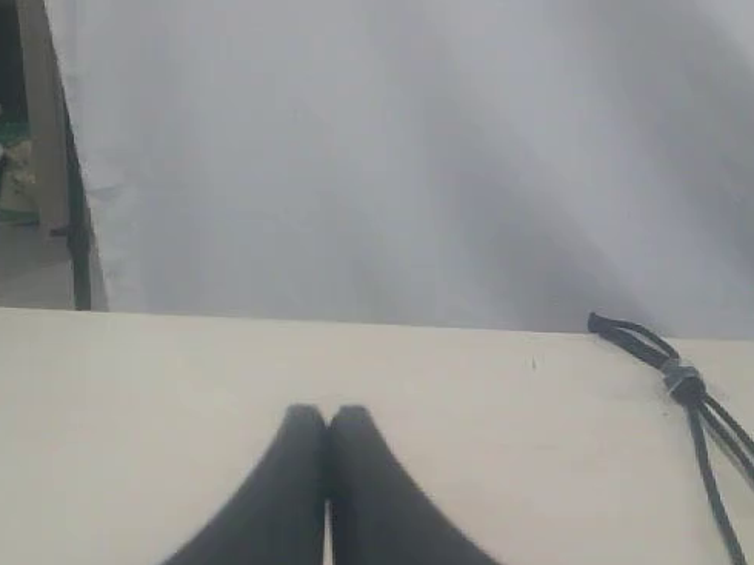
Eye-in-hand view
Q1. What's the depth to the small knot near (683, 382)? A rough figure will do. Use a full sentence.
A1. Seen from the camera, the small knot near (683, 382) lies at a depth of 23 inches.

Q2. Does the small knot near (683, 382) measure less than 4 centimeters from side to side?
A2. Yes

